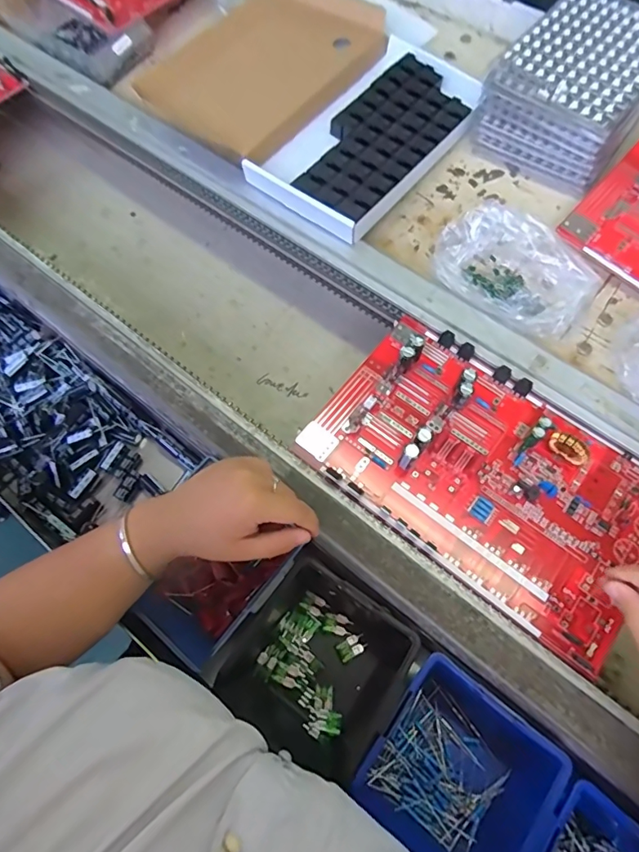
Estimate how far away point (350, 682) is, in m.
0.36
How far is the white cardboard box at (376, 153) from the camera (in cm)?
58.5
